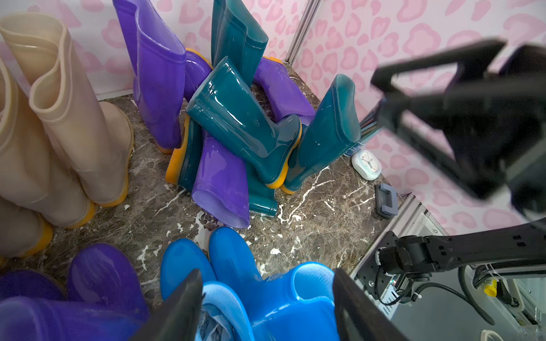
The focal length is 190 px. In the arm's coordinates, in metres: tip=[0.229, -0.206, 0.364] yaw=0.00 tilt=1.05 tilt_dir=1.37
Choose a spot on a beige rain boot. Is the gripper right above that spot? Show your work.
Beige rain boot: at (50, 178)
Going straight down, the gripper lands at: (233, 285)
Error right in the picture ≈ -0.235 m
Error up in the picture ≈ 0.119 m
Picture right, in the arm's axes = (cos(yaw), sin(yaw)) = (cos(0.00), sin(0.00)) = (1.000, 0.000)
Picture up, in the arm's axes = (-sin(yaw), cos(yaw)) = (0.000, 1.000)
Move = error right × picture right + error up × picture up = -0.235 × (1.000, 0.000) + 0.119 × (0.000, 1.000) = (-0.235, 0.119) m
New position = tip + move = (0.229, -0.206) + (-0.235, 0.119) = (-0.006, -0.087) m
Distance to move = √((-0.235)² + 0.119²) = 0.263 m
Lined up (within 0.02 m)? 0.263 ≥ 0.02, so no
